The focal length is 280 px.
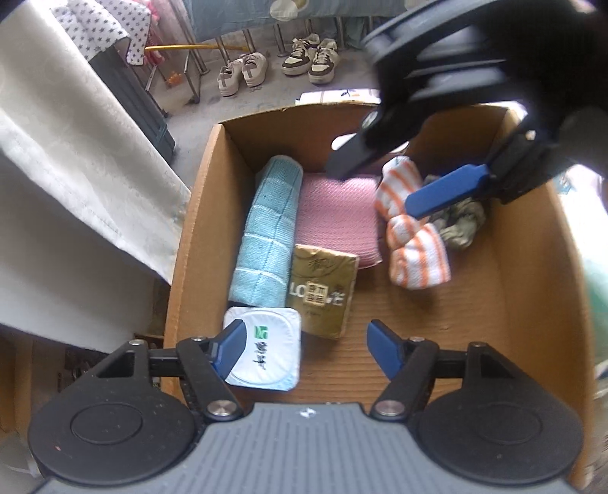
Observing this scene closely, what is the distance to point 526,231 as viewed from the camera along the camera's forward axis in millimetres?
187

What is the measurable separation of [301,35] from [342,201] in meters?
1.292

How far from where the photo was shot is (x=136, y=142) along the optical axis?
1.752 ft

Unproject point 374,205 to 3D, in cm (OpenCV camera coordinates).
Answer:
(6.4, -5.3, 26.1)

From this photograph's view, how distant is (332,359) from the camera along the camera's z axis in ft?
0.814

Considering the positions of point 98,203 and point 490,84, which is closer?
point 490,84

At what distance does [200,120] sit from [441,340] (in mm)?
1214

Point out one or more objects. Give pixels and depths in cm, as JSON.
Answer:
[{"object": "pink cloth", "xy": [338, 217], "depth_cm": 26.5}, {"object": "box", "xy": [198, 236], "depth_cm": 20.0}, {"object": "tissue pack", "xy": [323, 291], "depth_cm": 23.1}]

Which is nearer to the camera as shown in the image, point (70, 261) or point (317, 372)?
point (317, 372)

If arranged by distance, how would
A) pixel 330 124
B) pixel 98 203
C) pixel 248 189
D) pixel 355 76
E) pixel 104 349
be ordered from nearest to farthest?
pixel 330 124
pixel 248 189
pixel 98 203
pixel 104 349
pixel 355 76

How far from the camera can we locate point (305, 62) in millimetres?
1007

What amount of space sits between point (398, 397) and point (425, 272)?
17.4cm

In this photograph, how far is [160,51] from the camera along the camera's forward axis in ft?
3.484

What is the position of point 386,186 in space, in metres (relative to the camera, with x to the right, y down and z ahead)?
(0.074, -0.070, 0.250)

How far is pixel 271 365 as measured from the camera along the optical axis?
19.9 cm

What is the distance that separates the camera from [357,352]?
24.7cm

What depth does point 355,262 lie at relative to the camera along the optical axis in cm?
22.9

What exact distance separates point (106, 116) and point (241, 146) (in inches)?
17.13
